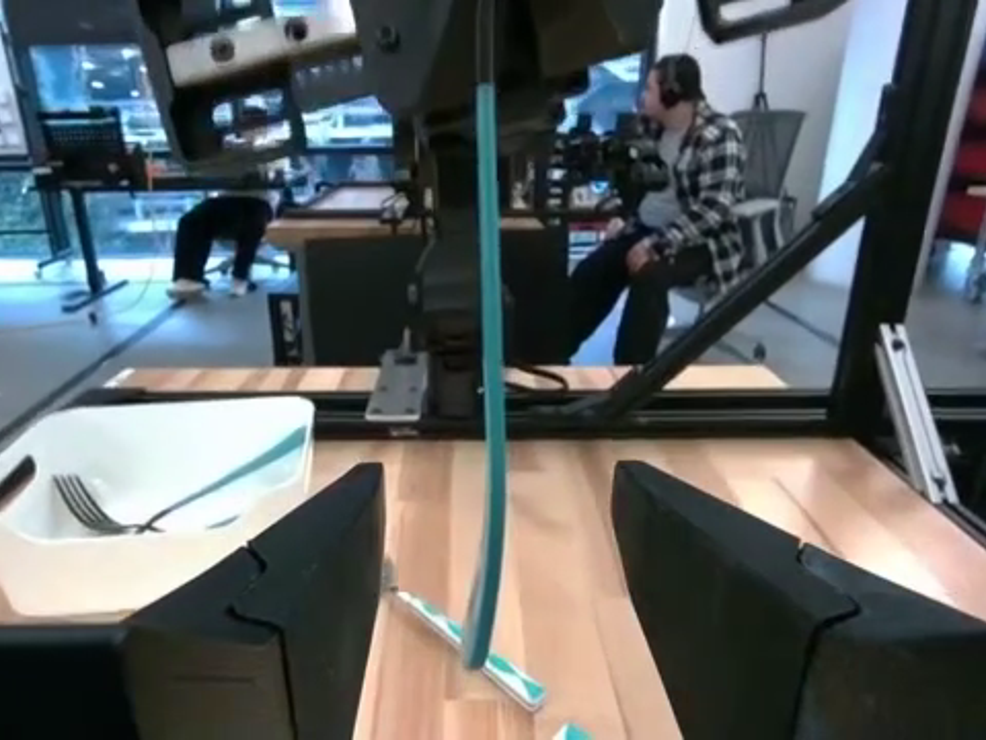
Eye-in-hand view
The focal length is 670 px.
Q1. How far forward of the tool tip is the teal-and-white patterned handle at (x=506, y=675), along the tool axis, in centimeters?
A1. ~17.4 centimeters

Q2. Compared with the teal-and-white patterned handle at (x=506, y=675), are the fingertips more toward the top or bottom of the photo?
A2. top

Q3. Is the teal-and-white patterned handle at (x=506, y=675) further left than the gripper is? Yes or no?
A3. no

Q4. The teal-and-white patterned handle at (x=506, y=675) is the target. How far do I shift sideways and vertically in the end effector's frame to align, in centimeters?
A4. right: 2.5 centimeters, down: 20.7 centimeters

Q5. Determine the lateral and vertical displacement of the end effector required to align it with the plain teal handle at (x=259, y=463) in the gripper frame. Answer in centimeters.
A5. left: 14.2 centimeters, down: 17.1 centimeters

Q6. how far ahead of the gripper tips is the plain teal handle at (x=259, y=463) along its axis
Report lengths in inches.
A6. ~13.4 inches

